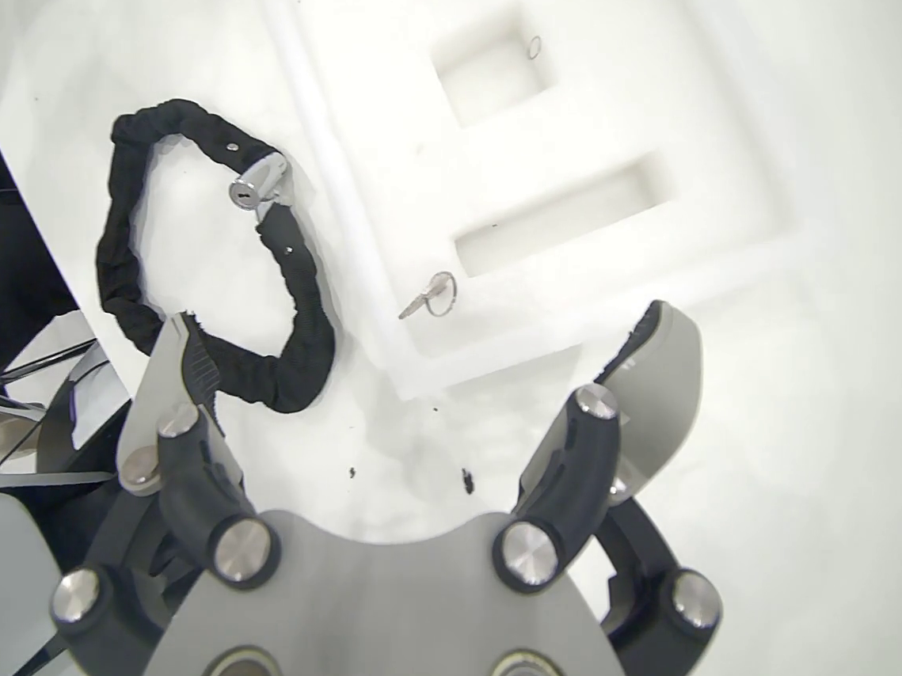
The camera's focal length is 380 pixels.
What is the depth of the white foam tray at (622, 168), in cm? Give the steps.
Physical size ~ 21.1 cm
Edge pixels: (316, 155), (737, 12)
Size in pixels = sqrt((737 - 316)**2 + (155 - 12)**2) = 445 px
Depth = focal length * physical size / size in pixels = 380 * 21.1 / 445 = 18.0 cm
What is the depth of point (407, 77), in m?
0.194
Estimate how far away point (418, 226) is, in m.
0.193
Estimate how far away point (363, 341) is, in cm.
23.9
